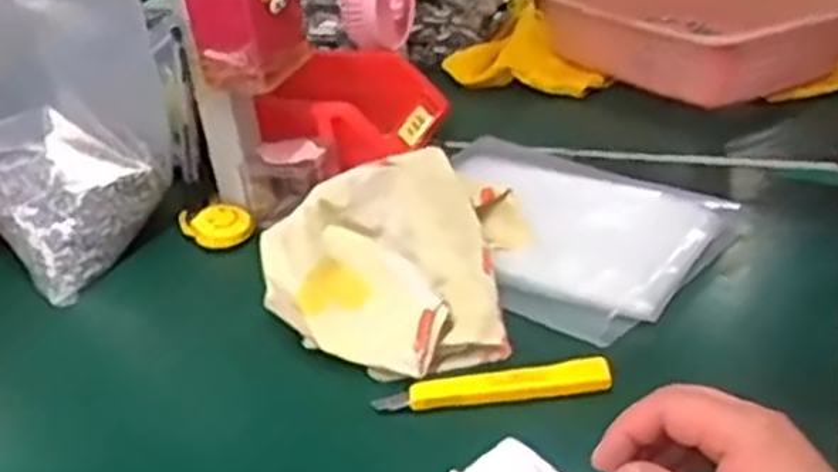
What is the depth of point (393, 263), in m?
0.596
